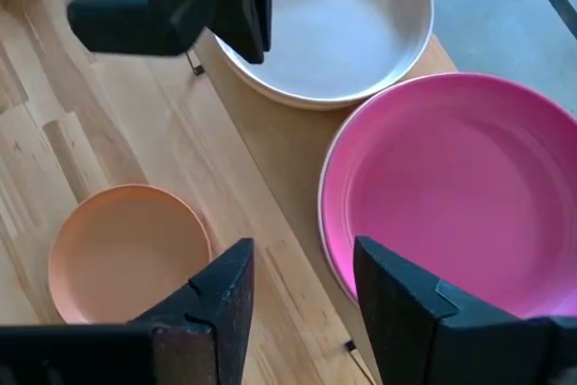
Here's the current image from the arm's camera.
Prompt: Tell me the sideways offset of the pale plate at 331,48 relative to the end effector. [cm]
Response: right by 4.0 cm

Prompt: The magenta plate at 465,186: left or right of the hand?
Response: right

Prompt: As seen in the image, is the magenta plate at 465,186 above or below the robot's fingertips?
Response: above

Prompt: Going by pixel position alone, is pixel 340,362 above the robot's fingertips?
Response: no

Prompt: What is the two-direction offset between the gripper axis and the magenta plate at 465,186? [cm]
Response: right by 13.6 cm / down by 3.2 cm

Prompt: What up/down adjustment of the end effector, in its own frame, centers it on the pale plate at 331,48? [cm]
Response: up by 6.9 cm

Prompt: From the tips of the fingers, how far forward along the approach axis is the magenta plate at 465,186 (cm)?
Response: 15.3 cm

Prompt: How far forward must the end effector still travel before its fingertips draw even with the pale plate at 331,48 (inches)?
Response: 9.2 in

